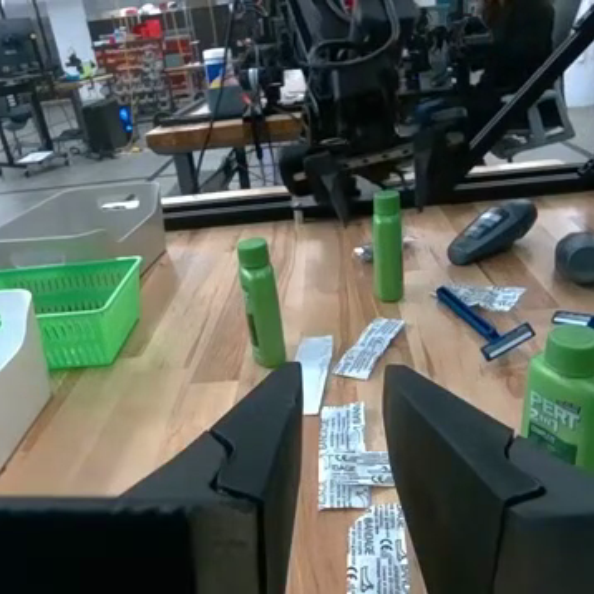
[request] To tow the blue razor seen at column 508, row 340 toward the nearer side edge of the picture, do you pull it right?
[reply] yes
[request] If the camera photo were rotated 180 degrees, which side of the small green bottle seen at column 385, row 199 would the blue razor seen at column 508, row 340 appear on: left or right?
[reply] left
